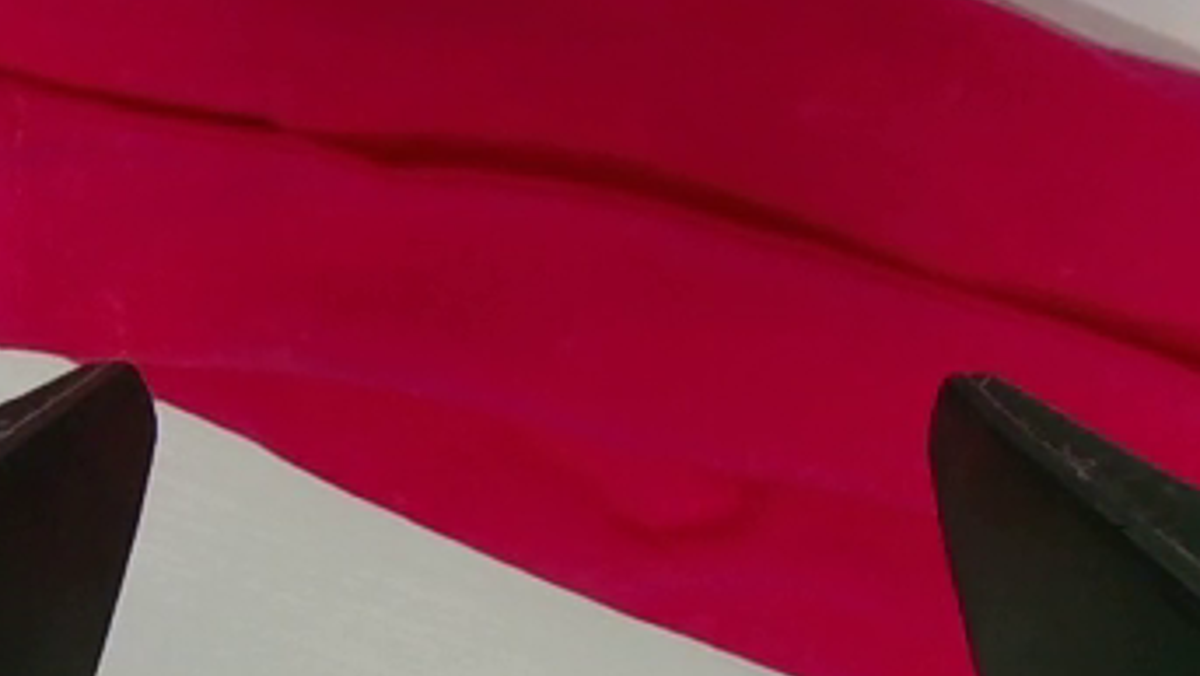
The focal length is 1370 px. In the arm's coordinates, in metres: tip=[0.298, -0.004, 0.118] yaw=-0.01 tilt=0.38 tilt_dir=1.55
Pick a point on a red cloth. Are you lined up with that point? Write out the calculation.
Red cloth: at (589, 232)
Spot straight below the gripper: (554, 75)
Gap right in the picture: about 0.006 m
Gap up in the picture: about -0.029 m
Picture right, in the arm's axes = (cos(yaw), sin(yaw)) = (cos(-0.01), sin(-0.01)) = (1.000, -0.010)
Picture up, in the arm's axes = (-sin(yaw), cos(yaw)) = (0.010, 1.000)
Move = gap right * picture right + gap up * picture up = 0.006 * (1.000, -0.010) + (-0.029) * (0.010, 1.000) = (0.006, -0.029) m
New position = tip + move = (0.298, -0.004) + (0.006, -0.029) = (0.304, -0.033) m
Distance to move = sqrt(0.006^2 + (-0.029)^2) = 0.030 m
Lined up (within 0.02 m)? 0.030 >= 0.02, so no
